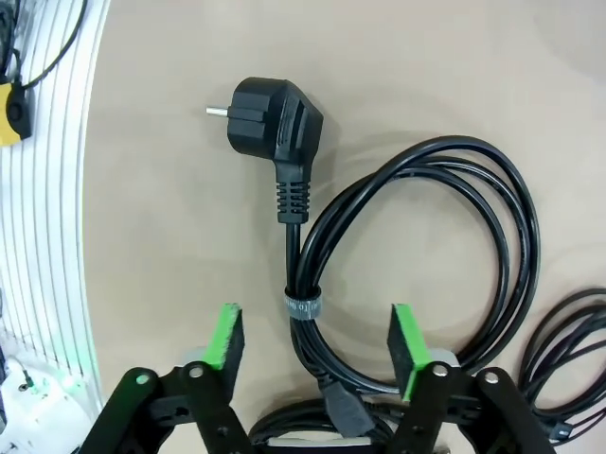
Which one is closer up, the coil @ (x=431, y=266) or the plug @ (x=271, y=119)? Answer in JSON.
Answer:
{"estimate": "plug"}
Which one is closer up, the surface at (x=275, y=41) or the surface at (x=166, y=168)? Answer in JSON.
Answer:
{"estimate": "surface at (x=275, y=41)"}
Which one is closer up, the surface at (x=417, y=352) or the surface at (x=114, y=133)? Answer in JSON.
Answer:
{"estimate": "surface at (x=417, y=352)"}
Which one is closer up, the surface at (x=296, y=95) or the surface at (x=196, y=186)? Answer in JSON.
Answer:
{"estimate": "surface at (x=296, y=95)"}
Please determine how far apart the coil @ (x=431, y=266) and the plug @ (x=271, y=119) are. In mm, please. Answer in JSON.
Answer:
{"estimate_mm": 119}
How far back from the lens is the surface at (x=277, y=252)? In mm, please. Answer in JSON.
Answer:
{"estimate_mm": 192}
